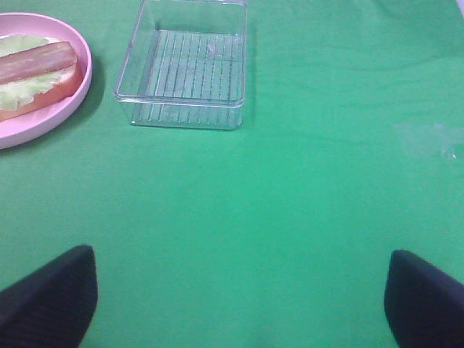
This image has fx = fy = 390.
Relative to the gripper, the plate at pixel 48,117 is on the left.
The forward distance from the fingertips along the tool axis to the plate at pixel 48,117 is 29.3 cm.
